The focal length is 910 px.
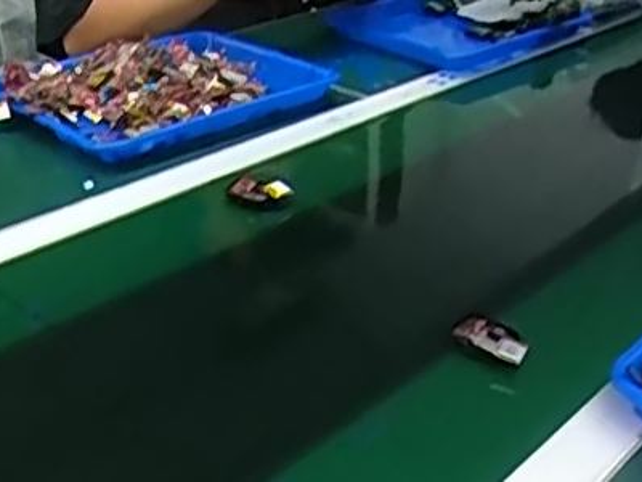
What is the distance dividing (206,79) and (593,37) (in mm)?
657

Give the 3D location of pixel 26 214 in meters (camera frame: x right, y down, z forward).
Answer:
(-0.254, -0.023, 0.774)

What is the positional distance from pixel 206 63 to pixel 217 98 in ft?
0.281

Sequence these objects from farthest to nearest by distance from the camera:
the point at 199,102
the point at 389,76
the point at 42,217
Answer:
the point at 389,76
the point at 199,102
the point at 42,217

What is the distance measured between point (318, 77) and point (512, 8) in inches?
16.53

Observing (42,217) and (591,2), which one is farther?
(591,2)

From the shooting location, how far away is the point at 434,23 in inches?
55.23

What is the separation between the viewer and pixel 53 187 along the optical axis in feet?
2.635

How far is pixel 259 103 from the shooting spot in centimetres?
95.3

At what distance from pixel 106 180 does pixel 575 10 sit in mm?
798

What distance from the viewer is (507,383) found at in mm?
624

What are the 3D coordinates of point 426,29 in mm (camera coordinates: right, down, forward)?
(166, -333, 1440)

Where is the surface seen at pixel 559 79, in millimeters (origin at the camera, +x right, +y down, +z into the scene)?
(348, -236, 1342)

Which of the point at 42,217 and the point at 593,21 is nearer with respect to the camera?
the point at 42,217

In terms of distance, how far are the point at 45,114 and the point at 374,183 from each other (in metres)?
1.574

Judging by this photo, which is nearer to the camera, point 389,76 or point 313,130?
point 313,130

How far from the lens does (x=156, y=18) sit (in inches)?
46.15

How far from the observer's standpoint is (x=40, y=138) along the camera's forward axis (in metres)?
0.875

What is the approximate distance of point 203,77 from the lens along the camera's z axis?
986 mm

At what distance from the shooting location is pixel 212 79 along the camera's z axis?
990mm

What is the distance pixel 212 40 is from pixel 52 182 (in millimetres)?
408

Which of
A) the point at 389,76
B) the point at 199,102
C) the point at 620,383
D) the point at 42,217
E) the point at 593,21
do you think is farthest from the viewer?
the point at 593,21

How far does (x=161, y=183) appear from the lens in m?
0.832
